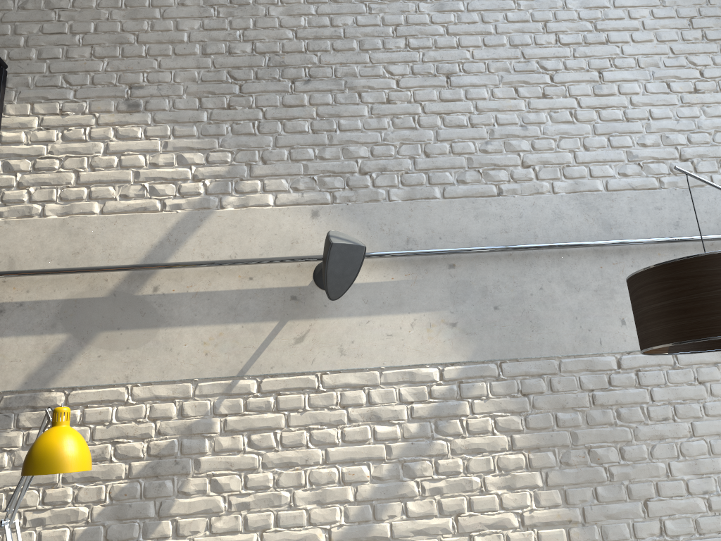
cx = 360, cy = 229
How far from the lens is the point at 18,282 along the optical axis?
2.80m

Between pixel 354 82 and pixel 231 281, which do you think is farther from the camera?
pixel 354 82

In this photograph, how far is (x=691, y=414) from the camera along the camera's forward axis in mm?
2771

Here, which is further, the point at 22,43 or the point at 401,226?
the point at 22,43

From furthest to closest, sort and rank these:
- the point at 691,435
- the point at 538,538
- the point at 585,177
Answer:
the point at 585,177 > the point at 691,435 > the point at 538,538

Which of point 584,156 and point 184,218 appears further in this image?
point 584,156

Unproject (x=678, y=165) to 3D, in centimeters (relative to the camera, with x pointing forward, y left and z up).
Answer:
(315, -161, 33)

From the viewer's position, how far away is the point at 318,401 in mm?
2710

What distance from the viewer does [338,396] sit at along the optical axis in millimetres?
2719

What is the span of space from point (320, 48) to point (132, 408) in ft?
6.45

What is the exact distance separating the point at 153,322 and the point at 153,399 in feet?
1.09

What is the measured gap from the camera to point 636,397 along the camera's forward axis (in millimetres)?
2784

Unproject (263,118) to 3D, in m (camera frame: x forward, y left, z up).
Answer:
(3.12, 0.49, 0.56)

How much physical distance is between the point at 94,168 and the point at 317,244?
44.7 inches

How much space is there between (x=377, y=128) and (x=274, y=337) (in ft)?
3.76

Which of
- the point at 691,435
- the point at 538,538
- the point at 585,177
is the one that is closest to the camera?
the point at 538,538

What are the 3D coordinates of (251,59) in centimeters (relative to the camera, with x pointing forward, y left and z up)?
(321, 56, 88)

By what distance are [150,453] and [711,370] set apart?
2507mm

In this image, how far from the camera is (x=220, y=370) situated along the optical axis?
2.73m

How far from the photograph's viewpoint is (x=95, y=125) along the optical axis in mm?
3065

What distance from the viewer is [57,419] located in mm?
1986

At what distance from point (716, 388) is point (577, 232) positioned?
0.92 metres

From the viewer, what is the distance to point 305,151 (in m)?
3.07
